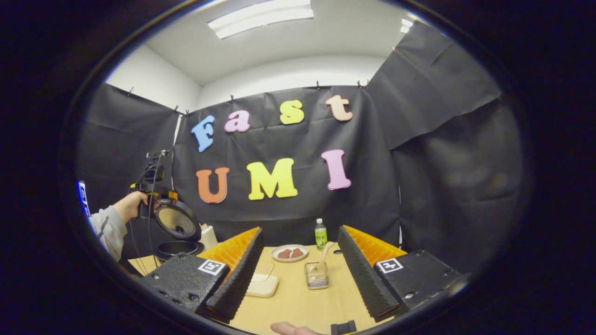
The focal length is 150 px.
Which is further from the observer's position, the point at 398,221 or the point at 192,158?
the point at 192,158

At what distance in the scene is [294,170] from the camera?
3.300 feet

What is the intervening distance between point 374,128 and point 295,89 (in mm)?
737

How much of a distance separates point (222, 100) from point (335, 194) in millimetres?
1347

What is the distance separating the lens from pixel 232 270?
71 millimetres

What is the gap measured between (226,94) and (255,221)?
1865 millimetres

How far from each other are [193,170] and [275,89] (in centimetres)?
105.4

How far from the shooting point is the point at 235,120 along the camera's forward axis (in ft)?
3.56

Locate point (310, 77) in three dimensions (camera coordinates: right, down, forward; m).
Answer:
(0.194, -1.301, 1.492)

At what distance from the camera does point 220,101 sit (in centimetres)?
115.3

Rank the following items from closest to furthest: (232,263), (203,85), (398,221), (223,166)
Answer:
(232,263)
(398,221)
(223,166)
(203,85)

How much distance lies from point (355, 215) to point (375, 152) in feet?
1.64

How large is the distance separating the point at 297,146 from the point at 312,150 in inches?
4.26

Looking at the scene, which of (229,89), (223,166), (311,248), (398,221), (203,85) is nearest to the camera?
(311,248)

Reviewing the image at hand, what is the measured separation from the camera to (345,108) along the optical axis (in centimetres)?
101.9

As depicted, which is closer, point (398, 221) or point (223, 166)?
point (398, 221)

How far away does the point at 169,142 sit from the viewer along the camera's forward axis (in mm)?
950

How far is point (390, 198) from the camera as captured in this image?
2.761 feet

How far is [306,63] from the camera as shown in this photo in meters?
1.56

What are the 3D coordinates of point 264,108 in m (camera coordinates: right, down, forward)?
(-0.243, -0.574, 1.084)

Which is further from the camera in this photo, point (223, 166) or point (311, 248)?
point (223, 166)

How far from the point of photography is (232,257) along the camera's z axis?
84 mm

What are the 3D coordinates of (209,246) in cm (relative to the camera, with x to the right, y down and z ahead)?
(-49.1, 49.1, 65.2)
